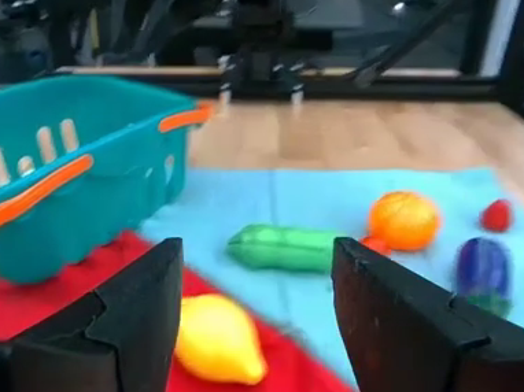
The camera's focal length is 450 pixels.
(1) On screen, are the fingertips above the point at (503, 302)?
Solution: yes
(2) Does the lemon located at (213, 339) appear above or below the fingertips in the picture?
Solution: below
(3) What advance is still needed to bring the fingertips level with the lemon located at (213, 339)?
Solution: roughly 3.8 in
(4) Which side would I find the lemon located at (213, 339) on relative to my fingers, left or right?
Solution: left
